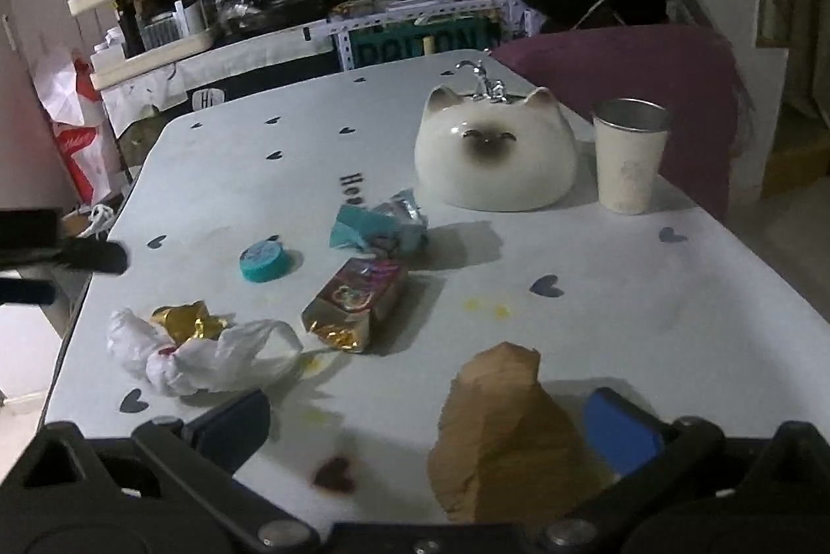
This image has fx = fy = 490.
Would the gripper need to open less wide for the smooth cat-shaped ceramic at (481,153) than for the teal lid at (262,261)? Answer: no
If this photo were mirrored horizontally, which would appear on the right, the smooth cat-shaped ceramic at (481,153) or the teal lid at (262,261)? Answer: the teal lid
A scanner reads this picture one horizontal line at a time, beginning with the bottom line. Which of the smooth cat-shaped ceramic at (481,153) or the teal lid at (262,261) does it reach first? Answer: the teal lid
In a horizontally flipped copy of this photo, is the teal lid at (262,261) to the left or right of the smooth cat-shaped ceramic at (481,153)? Answer: right
